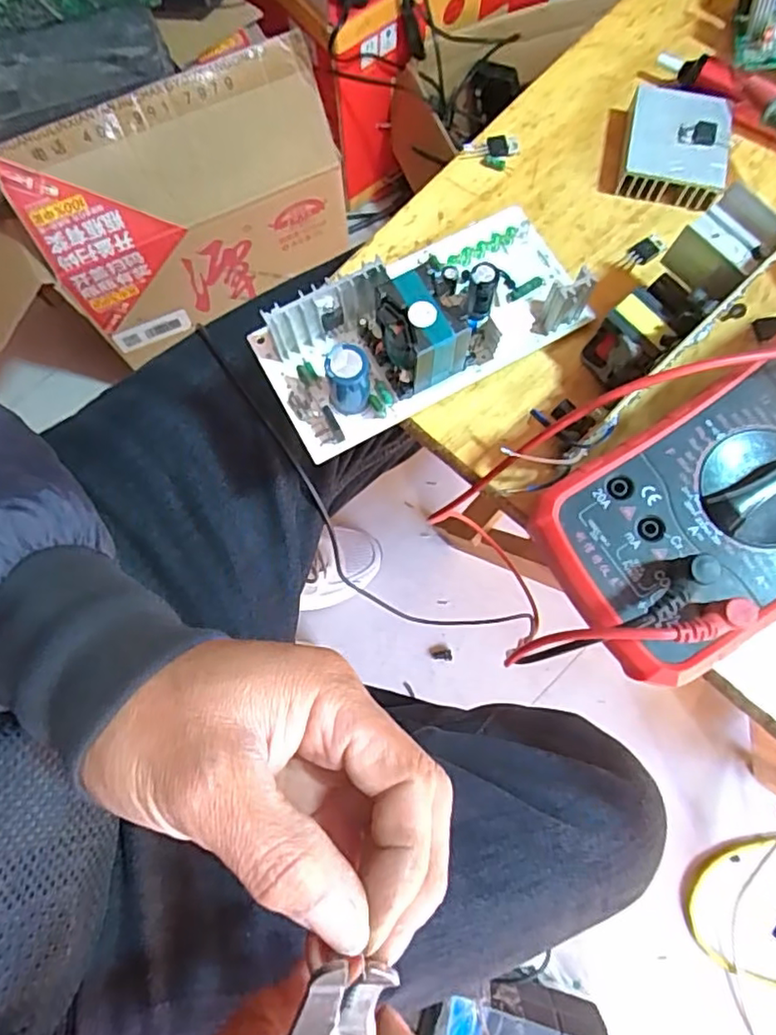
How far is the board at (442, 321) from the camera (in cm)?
27.3
